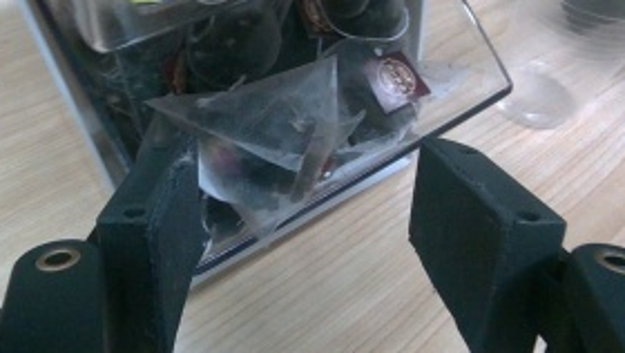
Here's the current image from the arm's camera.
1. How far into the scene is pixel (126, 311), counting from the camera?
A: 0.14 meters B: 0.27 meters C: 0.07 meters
C: 0.07 meters
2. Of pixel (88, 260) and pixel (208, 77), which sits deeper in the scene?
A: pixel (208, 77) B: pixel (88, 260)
A: pixel (208, 77)
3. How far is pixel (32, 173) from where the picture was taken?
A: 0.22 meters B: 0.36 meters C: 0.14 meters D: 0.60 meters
A: 0.22 meters
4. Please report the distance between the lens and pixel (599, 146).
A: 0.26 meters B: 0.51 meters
A: 0.26 meters
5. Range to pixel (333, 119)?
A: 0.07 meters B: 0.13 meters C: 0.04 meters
B: 0.13 meters
